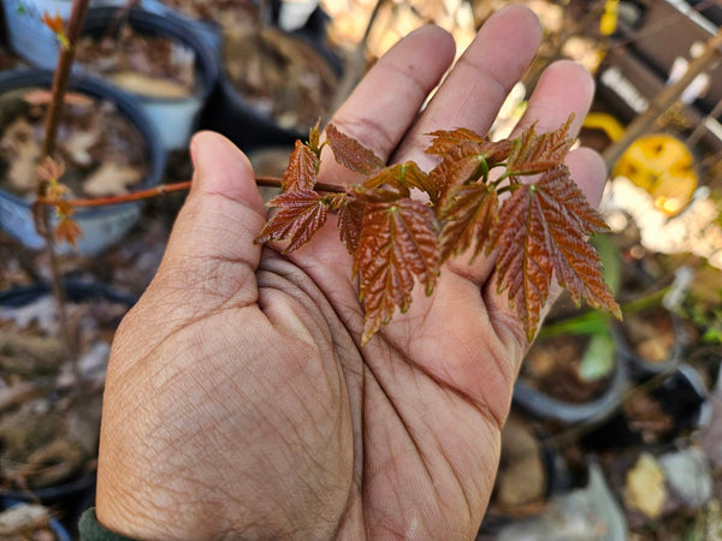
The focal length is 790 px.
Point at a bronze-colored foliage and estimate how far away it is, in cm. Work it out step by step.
Pixel: (451, 218)
Edges: (271, 203), (603, 229)
Size in the image = √((603 - 271)² + (229 - 203)²) = 333 px
True size ≈ 11.3 cm
Depth = focal length · true size / size in the image = 790 · 11.3 / 333 = 26.8 cm
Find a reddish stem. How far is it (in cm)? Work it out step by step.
Pixel: (170, 189)
Edges: (37, 201), (341, 186)
Size in the image = √((341 - 37)² + (201 - 186)²) = 304 px
True size ≈ 12.0 cm
Depth = focal length · true size / size in the image = 790 · 12.0 / 304 = 31.2 cm
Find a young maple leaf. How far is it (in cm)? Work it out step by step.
Pixel: (549, 247)
Edges: (532, 338), (544, 174)
Size in the image = √((544 - 532)² + (338 - 174)²) = 164 px
True size ≈ 5.6 cm
Depth = focal length · true size / size in the image = 790 · 5.6 / 164 = 27.0 cm
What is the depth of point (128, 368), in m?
0.30
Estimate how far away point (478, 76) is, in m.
0.38
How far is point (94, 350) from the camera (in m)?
0.43
